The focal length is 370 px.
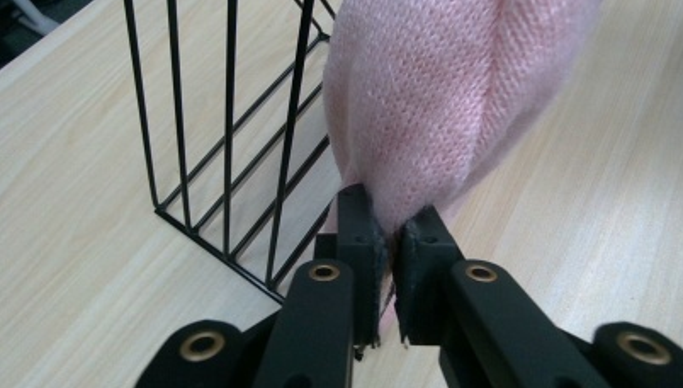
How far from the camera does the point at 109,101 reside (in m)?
0.29

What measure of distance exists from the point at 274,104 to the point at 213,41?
0.301 feet

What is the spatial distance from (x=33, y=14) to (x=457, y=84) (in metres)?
1.65

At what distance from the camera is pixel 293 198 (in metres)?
0.25

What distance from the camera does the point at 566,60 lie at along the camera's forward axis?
0.08 m

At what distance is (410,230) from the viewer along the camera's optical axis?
89mm

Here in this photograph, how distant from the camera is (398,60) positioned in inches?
3.34

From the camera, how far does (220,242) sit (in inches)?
9.35

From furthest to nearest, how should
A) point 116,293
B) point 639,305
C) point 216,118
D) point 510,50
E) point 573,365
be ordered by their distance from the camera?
point 216,118 > point 116,293 > point 639,305 > point 510,50 > point 573,365

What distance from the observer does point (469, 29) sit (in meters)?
0.08

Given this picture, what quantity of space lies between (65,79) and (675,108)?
474 millimetres

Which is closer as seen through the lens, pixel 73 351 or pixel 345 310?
pixel 345 310

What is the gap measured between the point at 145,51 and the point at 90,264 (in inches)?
7.31

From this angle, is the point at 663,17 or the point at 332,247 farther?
the point at 663,17

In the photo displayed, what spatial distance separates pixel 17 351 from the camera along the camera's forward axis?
0.715ft

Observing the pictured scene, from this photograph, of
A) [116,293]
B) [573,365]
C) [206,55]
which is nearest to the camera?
[573,365]

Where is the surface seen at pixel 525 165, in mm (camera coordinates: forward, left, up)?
(246, -125, 19)

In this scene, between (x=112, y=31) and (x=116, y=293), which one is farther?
(x=112, y=31)

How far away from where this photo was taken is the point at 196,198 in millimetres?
253

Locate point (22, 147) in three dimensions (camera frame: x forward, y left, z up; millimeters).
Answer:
(282, 242, 36)

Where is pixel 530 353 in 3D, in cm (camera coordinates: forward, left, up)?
(5.2, -2.7, -2.3)

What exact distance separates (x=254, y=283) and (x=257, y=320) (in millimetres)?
22

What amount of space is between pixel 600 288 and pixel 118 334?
28.3 centimetres
